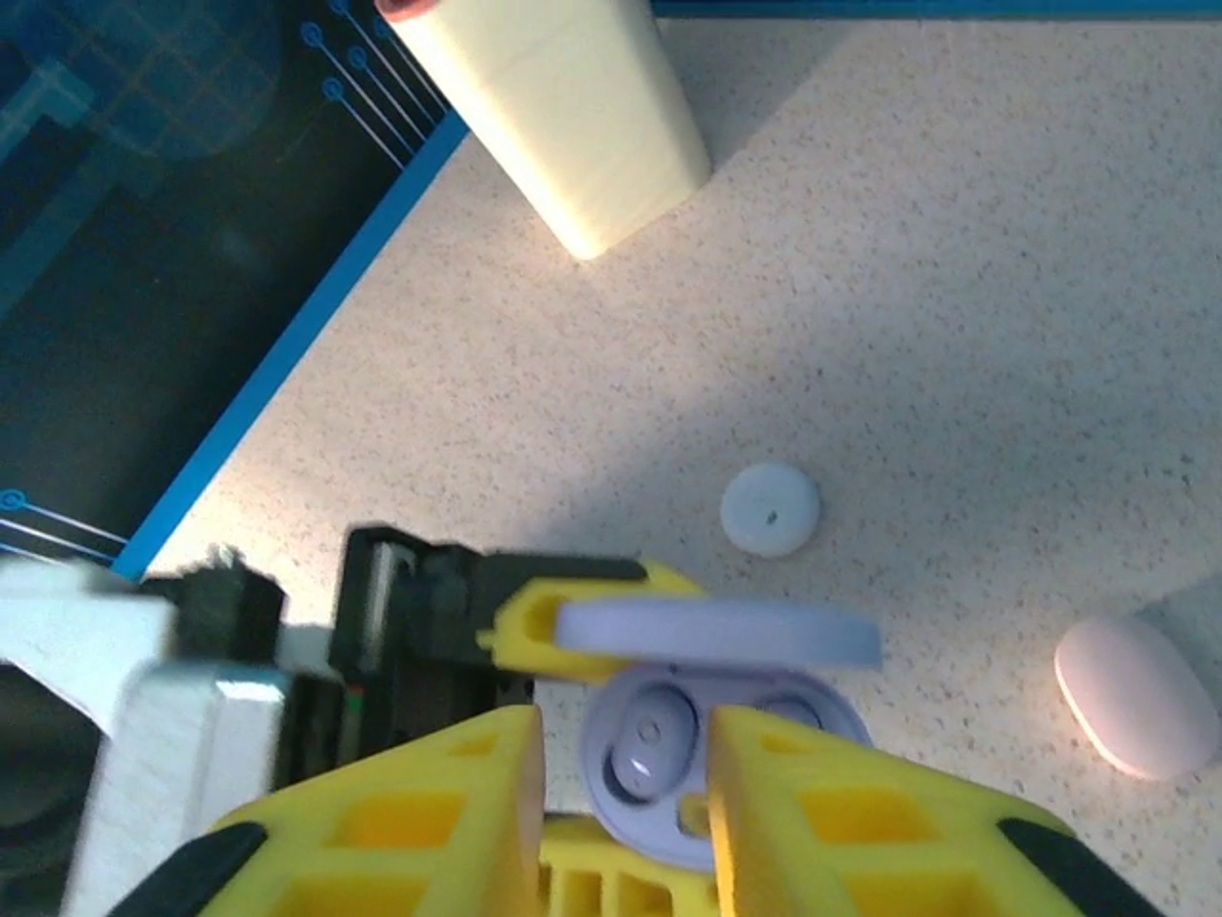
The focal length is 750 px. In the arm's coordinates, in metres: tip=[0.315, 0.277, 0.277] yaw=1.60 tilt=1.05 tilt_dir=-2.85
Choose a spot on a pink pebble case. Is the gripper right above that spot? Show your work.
Pink pebble case: at (1137, 698)
Going straight down, the gripper lands at: (899, 854)
Gap right in the picture ~ 0.094 m
Gap up in the picture ~ 0.047 m
Picture right, in the arm's axes = (cos(yaw), sin(yaw)) = (cos(1.60), sin(1.60)) = (-0.029, 1.000)
Picture up, in the arm's axes = (-sin(yaw), cos(yaw)) = (-1.000, -0.029)
Move = gap right * picture right + gap up * picture up = 0.094 * (-0.029, 1.000) + 0.047 * (-1.000, -0.029) = (-0.050, 0.093) m
Goal = tip + move = (0.315, 0.277) + (-0.050, 0.093) = (0.265, 0.370) m
Length of the move = sqrt((-0.050)**2 + 0.093**2) = 0.106 m
Lined up (within 0.02 m)? 0.106 >= 0.02, so no
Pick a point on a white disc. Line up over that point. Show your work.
White disc: at (774, 509)
Going straight down, the gripper lands at: (899, 854)
Gap right in the picture ~ -0.029 m
Gap up in the picture ~ 0.152 m
Picture right, in the arm's axes = (cos(yaw), sin(yaw)) = (cos(1.60), sin(1.60)) = (-0.029, 1.000)
Picture up, in the arm's axes = (-sin(yaw), cos(yaw)) = (-1.000, -0.029)
Move = gap right * picture right + gap up * picture up = -0.029 * (-0.029, 1.000) + 0.152 * (-1.000, -0.029) = (-0.151, -0.033) m
Goal = tip + move = (0.315, 0.277) + (-0.151, -0.033) = (0.164, 0.244) m
Length of the move = sqrt((-0.151)**2 + (-0.033)**2) = 0.155 m
Lined up to begin with (within 0.02 m)? 0.155 >= 0.02, so no
